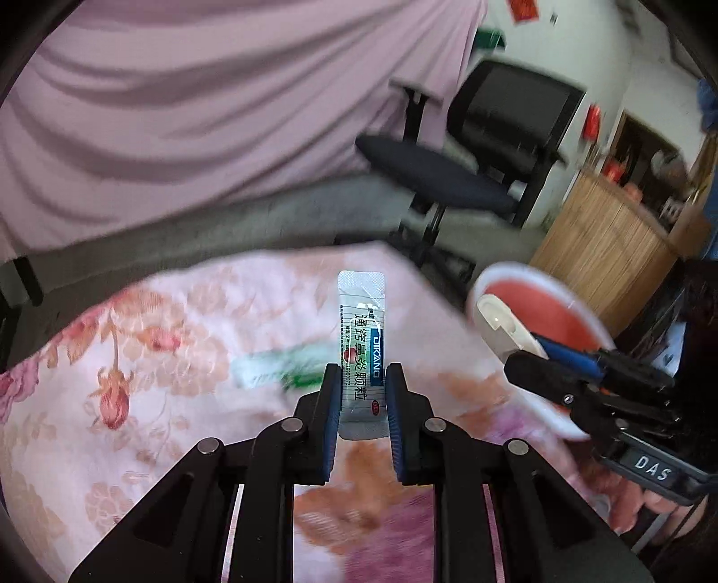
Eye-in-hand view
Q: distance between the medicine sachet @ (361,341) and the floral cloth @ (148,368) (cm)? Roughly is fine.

about 14 centimetres

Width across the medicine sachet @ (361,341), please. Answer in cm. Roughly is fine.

about 2 centimetres

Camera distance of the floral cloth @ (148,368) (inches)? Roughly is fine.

about 6 inches

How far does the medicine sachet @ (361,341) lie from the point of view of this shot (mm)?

about 125 millimetres

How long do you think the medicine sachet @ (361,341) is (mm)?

about 78 millimetres

